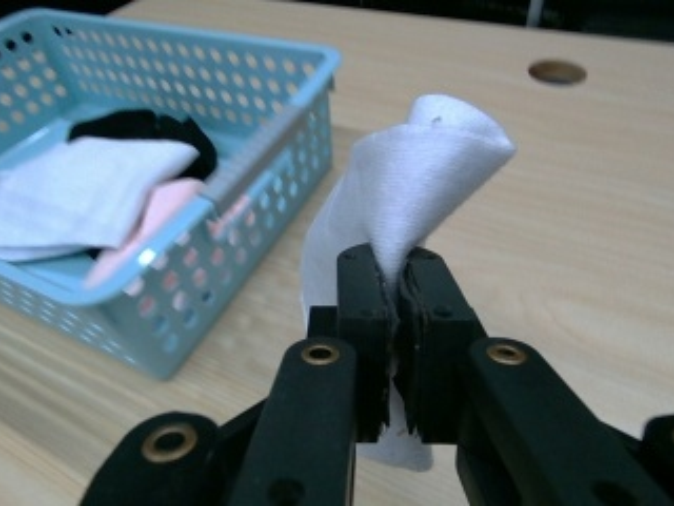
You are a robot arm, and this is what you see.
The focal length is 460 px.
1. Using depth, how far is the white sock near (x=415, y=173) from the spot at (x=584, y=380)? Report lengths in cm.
About 16.6 cm apart.
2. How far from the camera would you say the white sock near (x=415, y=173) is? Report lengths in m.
That's 0.105 m.
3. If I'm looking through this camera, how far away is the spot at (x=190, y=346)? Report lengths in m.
I'd estimate 0.237 m.
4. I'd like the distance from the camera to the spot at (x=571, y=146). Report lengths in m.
I'd say 0.330 m.
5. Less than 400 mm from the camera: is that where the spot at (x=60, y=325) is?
Yes
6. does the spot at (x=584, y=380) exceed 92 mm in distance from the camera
Yes
